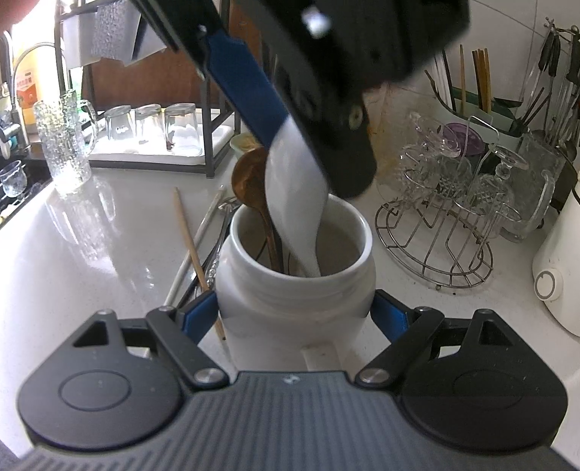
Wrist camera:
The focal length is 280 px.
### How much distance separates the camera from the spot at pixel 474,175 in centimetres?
27.9 cm

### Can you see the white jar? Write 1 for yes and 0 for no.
1

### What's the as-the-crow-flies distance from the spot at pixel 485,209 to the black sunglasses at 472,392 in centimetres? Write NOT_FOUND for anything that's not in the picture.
NOT_FOUND

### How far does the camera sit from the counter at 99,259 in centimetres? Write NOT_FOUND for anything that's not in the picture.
25.8 cm

